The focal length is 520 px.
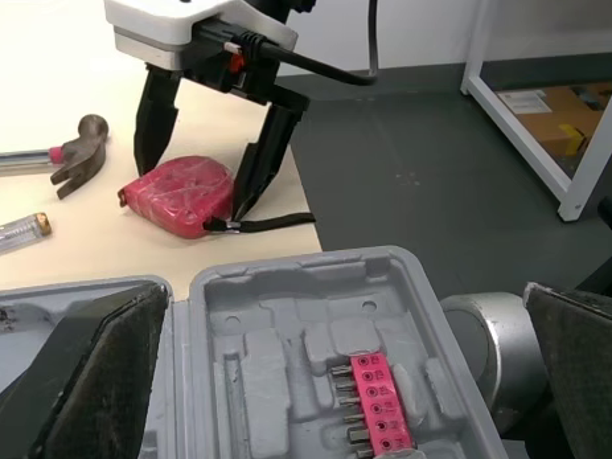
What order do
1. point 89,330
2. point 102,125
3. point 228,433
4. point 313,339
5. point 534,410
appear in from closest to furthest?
1. point 89,330
2. point 228,433
3. point 313,339
4. point 534,410
5. point 102,125

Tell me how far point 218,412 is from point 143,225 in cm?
14.7

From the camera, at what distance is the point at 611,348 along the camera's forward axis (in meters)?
0.075

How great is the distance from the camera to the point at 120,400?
74mm

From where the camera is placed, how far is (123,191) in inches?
12.70

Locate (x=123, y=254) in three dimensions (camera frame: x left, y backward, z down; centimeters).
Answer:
(10.6, -30.4, 1.5)

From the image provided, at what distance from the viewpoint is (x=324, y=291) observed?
0.273 meters

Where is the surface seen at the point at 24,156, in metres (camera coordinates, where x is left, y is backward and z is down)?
(0.190, -0.351, -0.049)

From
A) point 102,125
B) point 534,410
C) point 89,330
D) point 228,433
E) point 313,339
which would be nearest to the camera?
point 89,330

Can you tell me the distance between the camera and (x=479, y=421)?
0.214 metres

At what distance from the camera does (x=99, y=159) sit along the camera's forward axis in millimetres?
360

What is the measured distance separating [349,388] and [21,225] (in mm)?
215

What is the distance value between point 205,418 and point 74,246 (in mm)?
153

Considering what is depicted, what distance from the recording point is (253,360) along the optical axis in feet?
0.762

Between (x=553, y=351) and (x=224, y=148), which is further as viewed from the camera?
(x=224, y=148)

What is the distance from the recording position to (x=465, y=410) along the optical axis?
21.8cm

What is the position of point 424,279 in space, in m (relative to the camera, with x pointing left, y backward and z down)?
(-0.060, -0.265, 0.026)

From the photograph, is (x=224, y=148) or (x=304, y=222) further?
(x=224, y=148)

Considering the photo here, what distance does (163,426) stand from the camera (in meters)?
0.216

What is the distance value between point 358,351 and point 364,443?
0.132 ft

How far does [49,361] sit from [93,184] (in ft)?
1.007

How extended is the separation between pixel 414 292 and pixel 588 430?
18.3 centimetres

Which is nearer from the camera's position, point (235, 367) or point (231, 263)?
point (235, 367)
